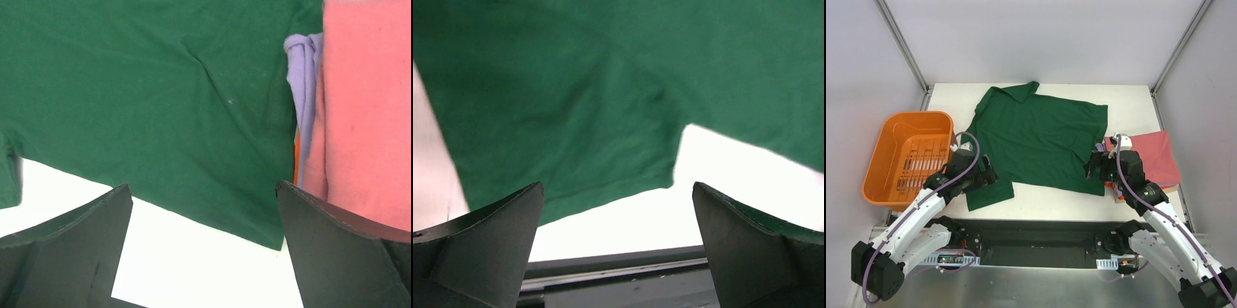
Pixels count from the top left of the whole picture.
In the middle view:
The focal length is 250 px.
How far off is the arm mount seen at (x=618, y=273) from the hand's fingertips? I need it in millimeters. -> It's 171mm.
